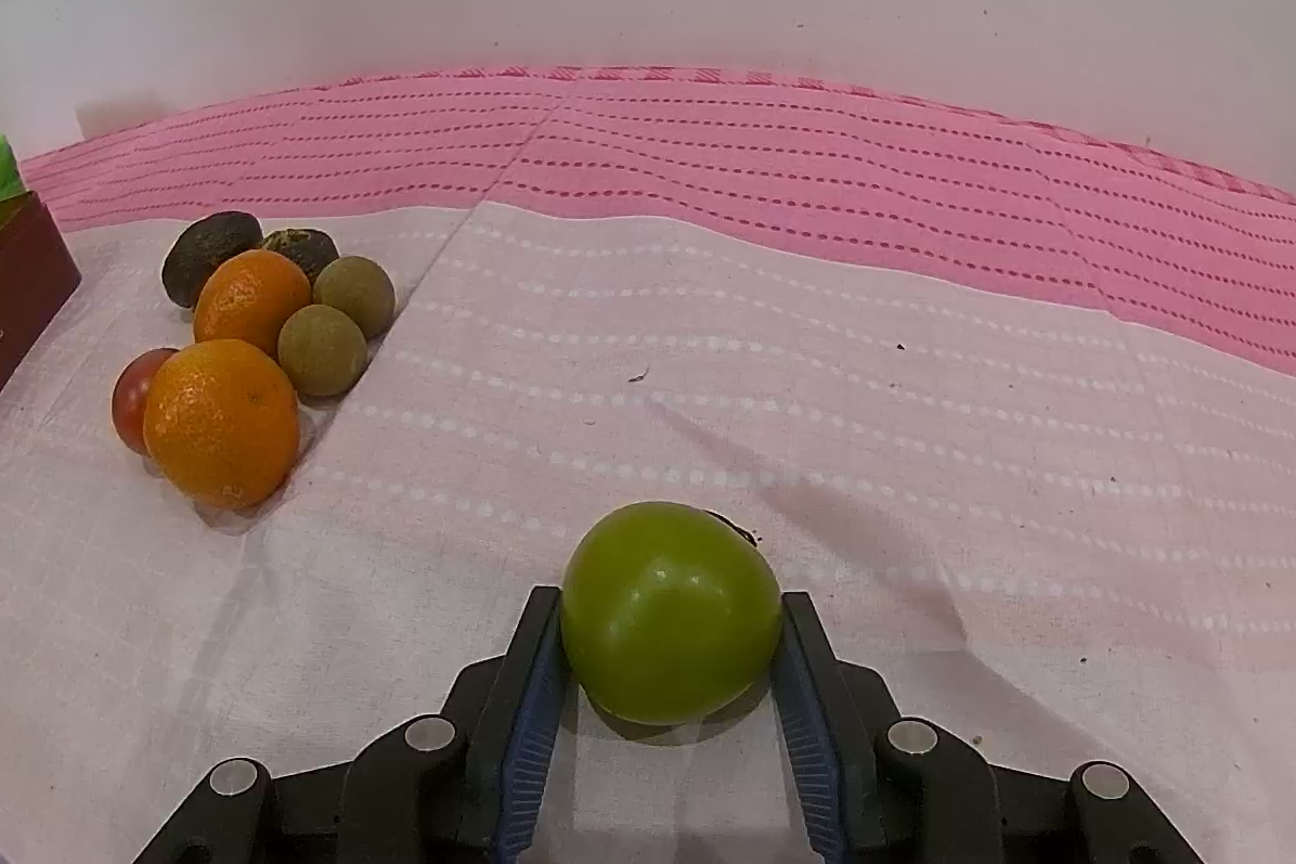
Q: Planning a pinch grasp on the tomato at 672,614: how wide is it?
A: The true width of the tomato at 672,614 is 1.4 in.
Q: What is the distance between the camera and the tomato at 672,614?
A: The tomato at 672,614 is at a depth of 4.0 in.
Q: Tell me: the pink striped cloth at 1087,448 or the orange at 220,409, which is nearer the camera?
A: Of the pink striped cloth at 1087,448 and the orange at 220,409, the one in front from the camera's view is the orange.
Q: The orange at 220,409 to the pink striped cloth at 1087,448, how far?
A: A straight line from the orange at 220,409 to the pink striped cloth at 1087,448 would be 8.6 in long.
